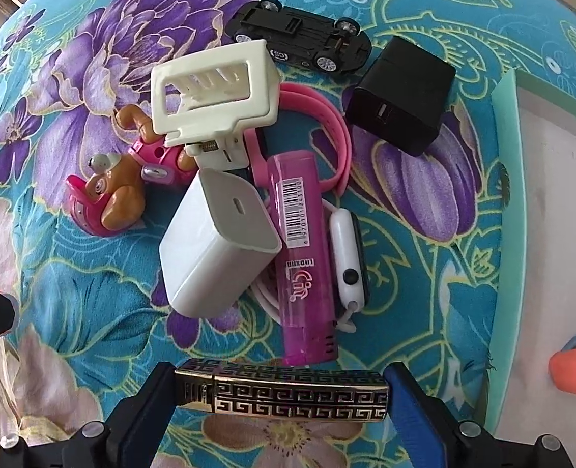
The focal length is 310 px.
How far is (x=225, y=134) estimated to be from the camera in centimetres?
11.2

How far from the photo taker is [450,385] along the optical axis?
0.123 meters

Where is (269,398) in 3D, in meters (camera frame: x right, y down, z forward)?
(-0.006, 0.056, 0.096)

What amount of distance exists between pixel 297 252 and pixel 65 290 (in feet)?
0.448

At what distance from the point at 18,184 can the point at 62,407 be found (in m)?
0.159

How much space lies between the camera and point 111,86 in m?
0.165

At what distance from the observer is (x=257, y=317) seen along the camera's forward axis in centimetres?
13.5

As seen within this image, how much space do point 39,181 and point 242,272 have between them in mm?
170

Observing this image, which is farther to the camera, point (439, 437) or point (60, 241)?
point (60, 241)

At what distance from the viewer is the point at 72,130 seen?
16.1 cm

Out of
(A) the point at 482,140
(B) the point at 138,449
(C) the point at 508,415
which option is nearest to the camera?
(B) the point at 138,449

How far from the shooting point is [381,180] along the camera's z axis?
146mm

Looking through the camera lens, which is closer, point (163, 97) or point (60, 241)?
point (163, 97)

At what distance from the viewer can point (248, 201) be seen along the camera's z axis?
0.115 metres

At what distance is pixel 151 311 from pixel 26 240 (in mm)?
111

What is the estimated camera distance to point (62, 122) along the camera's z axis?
164 millimetres

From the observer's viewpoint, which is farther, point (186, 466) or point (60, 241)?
point (60, 241)

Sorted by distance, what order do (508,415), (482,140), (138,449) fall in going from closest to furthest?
(138,449) < (508,415) < (482,140)

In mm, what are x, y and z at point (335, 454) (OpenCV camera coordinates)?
(24, 103, 120)

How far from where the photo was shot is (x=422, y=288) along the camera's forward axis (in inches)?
5.27

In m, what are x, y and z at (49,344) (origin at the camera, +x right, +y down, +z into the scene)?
(-0.144, 0.060, 0.138)
